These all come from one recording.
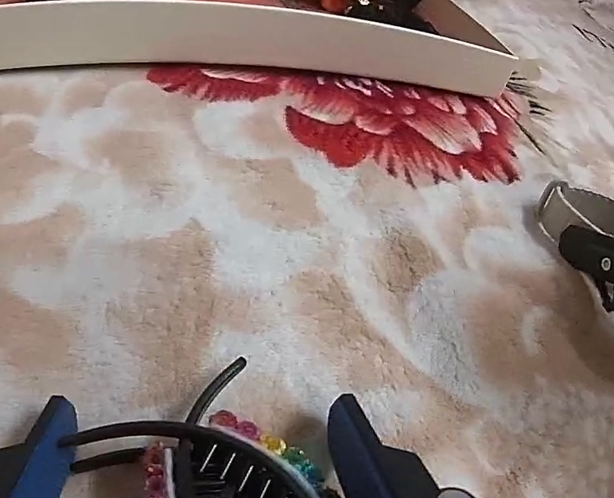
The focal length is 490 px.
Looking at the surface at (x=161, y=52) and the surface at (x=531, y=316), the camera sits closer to the surface at (x=531, y=316).
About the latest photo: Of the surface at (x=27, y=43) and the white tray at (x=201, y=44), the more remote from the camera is the white tray at (x=201, y=44).
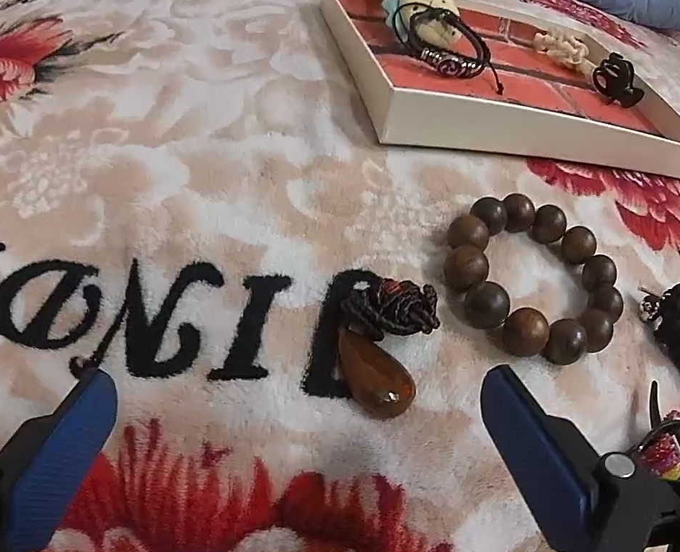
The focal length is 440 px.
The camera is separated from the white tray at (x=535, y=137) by 0.245 metres.
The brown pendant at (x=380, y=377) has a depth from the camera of 0.148 metres.
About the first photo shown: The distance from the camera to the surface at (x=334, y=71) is 0.256 metres.
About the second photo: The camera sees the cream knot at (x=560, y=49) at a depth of 0.379 metres.
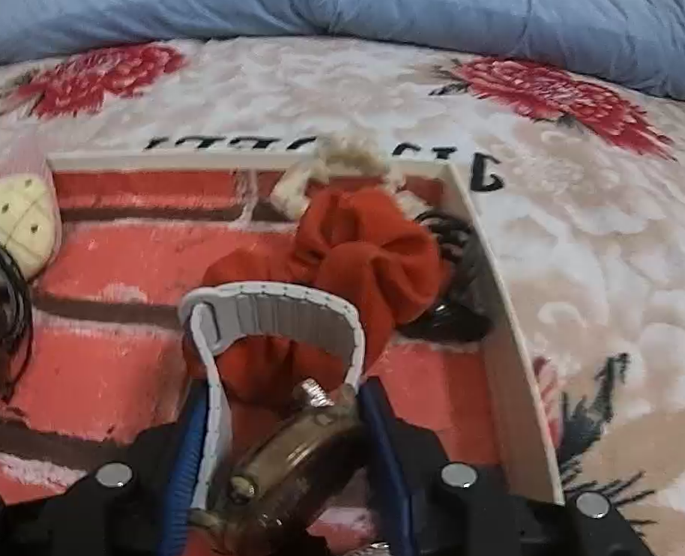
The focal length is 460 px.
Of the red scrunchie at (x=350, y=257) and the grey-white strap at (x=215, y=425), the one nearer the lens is the grey-white strap.
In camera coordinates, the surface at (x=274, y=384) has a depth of 0.163 metres.
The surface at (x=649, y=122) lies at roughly 0.449 metres from the camera.
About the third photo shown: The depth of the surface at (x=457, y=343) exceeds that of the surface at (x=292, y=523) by 0.109 metres.
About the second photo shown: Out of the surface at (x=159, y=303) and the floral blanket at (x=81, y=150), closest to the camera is the surface at (x=159, y=303).
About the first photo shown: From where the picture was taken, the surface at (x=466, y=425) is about 0.138 metres away.
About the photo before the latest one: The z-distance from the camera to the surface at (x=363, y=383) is 0.147 metres.
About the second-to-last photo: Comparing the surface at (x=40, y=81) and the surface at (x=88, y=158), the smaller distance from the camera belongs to the surface at (x=88, y=158).
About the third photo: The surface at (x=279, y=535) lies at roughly 0.090 metres from the camera.
